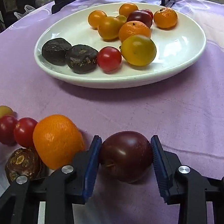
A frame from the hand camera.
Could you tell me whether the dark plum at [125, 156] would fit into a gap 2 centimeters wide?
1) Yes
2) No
2
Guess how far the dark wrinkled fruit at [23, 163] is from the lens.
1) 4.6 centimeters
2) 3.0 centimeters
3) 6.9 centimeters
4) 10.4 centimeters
4
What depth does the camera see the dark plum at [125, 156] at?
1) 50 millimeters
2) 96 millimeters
2
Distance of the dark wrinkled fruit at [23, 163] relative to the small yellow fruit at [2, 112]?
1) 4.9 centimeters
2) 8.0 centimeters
2
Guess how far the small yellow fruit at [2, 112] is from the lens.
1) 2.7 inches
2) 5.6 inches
2
